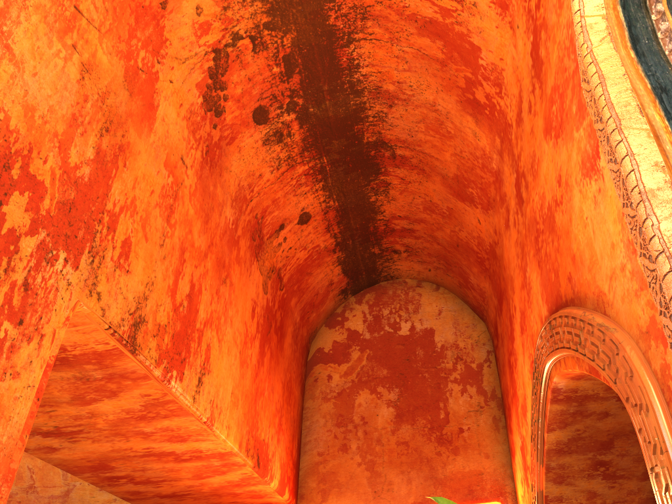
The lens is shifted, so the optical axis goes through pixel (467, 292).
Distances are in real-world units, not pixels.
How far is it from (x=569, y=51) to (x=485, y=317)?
4051 millimetres

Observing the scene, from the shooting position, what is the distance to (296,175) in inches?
186

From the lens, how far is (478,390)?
589 centimetres

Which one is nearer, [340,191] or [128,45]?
[128,45]

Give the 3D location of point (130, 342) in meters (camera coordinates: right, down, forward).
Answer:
(-1.56, 0.23, 2.56)

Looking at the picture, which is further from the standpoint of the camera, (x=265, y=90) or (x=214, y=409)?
(x=265, y=90)

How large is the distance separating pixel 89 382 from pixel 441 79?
3.00 meters

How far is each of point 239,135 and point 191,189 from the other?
776mm

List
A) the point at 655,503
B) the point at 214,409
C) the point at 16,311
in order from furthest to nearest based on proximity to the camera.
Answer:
the point at 655,503
the point at 214,409
the point at 16,311

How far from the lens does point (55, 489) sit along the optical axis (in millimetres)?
5286

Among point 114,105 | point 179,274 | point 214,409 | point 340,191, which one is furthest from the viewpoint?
point 340,191

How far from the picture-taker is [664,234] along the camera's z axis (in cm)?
144

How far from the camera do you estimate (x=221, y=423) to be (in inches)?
140

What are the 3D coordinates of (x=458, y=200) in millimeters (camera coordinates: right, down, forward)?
(-129, -847, 5168)

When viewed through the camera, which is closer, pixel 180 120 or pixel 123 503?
pixel 180 120

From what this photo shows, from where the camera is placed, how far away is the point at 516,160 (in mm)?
3787

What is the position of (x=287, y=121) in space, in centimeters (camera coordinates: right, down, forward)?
(-144, -132, 431)

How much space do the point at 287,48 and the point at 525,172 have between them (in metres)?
1.94

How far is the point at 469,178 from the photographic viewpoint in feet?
15.7

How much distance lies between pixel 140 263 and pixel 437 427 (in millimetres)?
3564

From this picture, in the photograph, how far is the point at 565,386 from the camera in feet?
10.9

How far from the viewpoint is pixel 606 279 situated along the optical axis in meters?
2.13

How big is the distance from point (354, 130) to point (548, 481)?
323 centimetres
